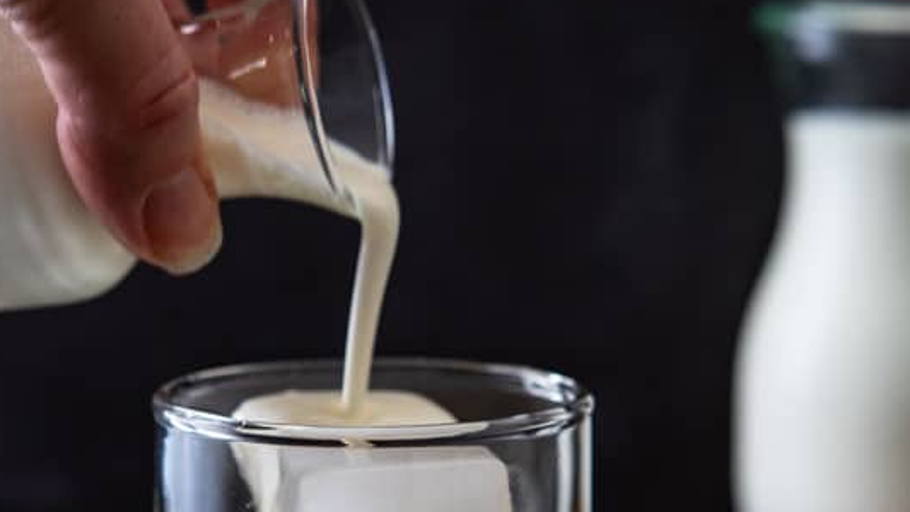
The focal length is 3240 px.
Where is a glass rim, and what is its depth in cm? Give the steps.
Pixel: (385, 436)
Endpoints: (152, 408), (593, 405)
Apparent size = sqrt((593 - 152)**2 + (408 - 405)**2) = 441 px
True size ~ 8.3 cm
Depth = focal length * true size / apparent size = 3240 * 8.3 / 441 = 61.0 cm
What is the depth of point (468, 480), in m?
0.599
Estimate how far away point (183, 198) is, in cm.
61.0
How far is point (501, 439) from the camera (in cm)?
60.3
